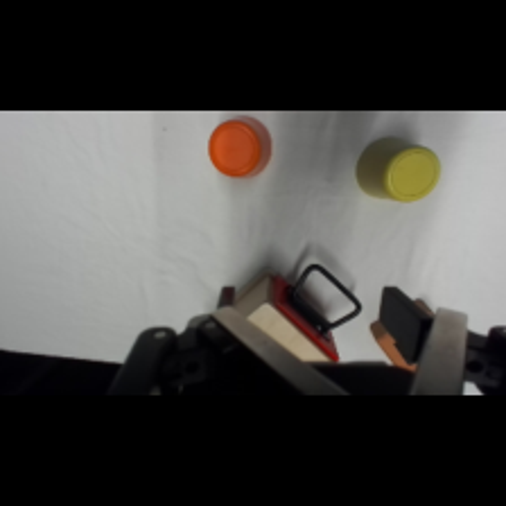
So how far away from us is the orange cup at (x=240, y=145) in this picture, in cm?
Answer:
29.6 cm
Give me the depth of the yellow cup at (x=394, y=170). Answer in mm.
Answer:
291 mm
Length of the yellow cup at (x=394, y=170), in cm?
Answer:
9.6 cm
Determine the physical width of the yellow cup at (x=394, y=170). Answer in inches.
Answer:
2.3 in
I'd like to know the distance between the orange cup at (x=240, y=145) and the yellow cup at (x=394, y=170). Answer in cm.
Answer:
16.6 cm
